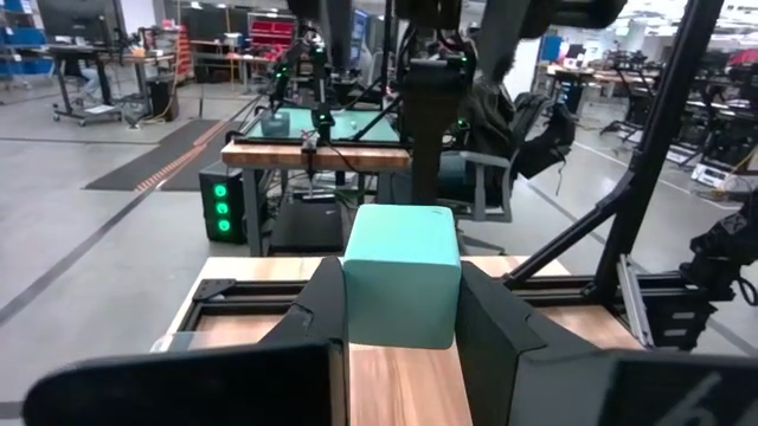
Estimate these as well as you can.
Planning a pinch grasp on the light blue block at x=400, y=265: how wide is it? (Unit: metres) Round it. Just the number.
0.03

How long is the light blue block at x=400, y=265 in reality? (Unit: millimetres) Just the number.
41

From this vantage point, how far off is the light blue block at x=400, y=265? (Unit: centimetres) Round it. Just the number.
10

